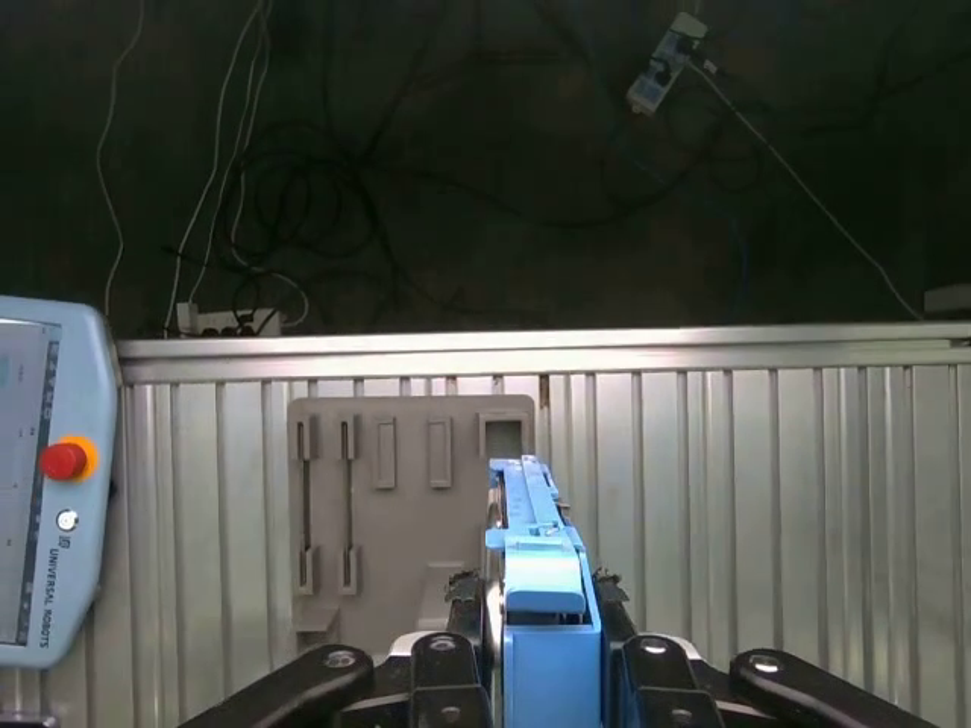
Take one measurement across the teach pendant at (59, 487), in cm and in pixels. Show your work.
True size ≈ 28.6 cm
Edges: (59, 302), (59, 658)
Size in pixels = 658 - 302 = 356 px
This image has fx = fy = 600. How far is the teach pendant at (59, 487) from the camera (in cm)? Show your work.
Distance = focal length * true size / size in pixels = 600 * 28.6 / 356 = 48.2 cm
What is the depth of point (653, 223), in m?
1.33
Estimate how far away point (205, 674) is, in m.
0.51
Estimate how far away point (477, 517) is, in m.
0.51
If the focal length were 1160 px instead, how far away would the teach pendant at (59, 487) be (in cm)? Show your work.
Distance = focal length * true size / size in pixels = 1160 * 28.6 / 356 = 93.2 cm
